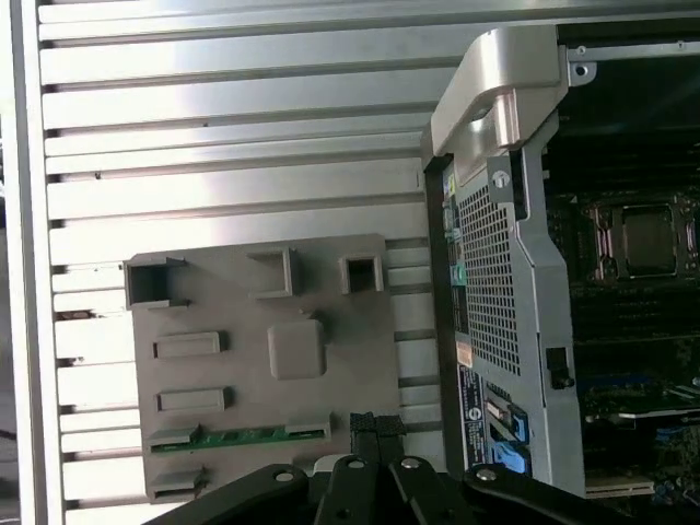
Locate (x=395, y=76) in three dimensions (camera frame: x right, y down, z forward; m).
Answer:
(0.042, -0.170, 0.380)

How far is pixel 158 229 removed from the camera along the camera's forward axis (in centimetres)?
37.1

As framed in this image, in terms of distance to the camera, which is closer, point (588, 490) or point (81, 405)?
point (588, 490)

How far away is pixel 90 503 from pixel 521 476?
1.297ft

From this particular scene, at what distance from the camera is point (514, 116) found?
21.4 cm

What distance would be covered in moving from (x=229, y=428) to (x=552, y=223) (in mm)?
319

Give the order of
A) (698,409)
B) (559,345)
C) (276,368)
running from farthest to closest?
1. (698,409)
2. (276,368)
3. (559,345)

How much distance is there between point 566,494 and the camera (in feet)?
0.322

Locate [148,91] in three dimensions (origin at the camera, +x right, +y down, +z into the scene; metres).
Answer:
(-0.175, -0.156, 0.377)

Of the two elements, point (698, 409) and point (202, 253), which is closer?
point (698, 409)

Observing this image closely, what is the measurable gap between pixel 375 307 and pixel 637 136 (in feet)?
0.866

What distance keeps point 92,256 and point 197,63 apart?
19.1 cm

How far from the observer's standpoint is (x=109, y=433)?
0.364 meters

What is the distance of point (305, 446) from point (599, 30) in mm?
344

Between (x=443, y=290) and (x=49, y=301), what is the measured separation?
0.334m

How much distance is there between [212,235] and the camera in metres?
0.372

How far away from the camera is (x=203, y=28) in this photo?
37.9 centimetres

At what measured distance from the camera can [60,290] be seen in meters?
0.371

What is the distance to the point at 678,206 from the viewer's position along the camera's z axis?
0.359m

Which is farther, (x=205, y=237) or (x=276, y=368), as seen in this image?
(x=205, y=237)

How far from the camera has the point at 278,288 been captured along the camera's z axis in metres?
0.365

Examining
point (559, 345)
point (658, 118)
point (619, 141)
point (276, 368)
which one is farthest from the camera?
point (619, 141)

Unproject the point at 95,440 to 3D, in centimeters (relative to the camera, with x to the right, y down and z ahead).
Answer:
(-21.4, 14.5, 36.4)
